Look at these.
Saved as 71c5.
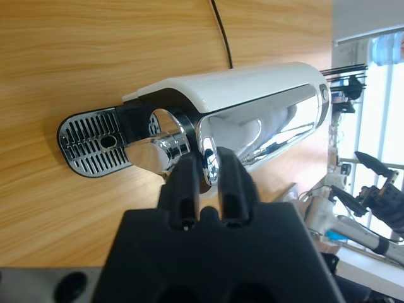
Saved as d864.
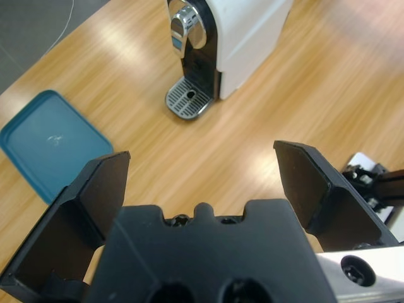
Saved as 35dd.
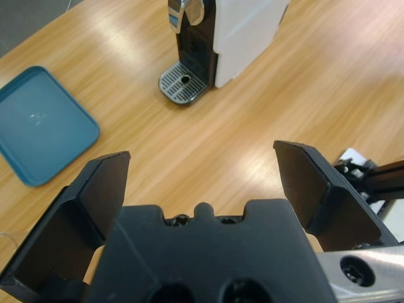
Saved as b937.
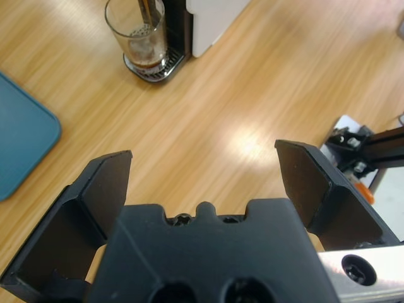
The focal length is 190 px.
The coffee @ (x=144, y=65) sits 0.280 m from the camera.
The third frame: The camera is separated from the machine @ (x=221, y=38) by 0.271 m.
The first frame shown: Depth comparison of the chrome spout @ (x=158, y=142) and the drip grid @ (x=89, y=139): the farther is the drip grid.
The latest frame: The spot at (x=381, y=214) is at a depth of 0.345 m.
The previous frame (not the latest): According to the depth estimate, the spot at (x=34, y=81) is 0.393 m from the camera.
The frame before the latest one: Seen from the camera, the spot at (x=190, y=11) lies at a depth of 0.248 m.
